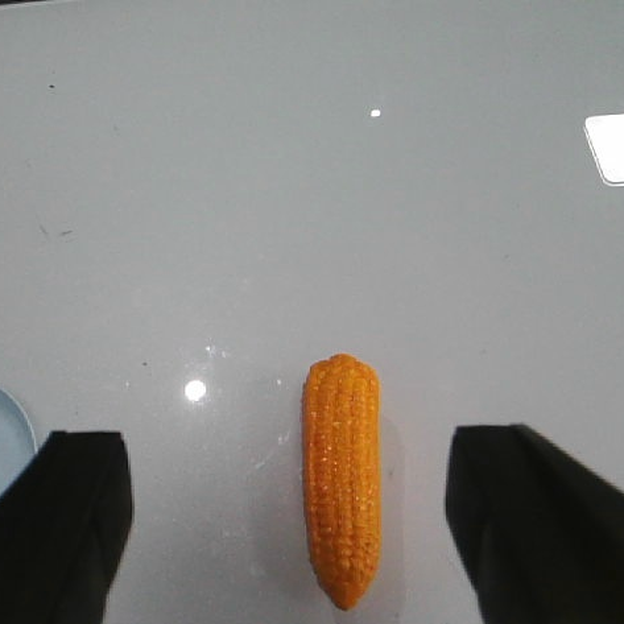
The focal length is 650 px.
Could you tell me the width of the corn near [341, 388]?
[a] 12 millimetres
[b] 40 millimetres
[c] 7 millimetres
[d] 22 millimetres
b
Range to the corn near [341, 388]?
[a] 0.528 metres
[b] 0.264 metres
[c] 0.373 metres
c
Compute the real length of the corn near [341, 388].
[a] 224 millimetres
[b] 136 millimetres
b
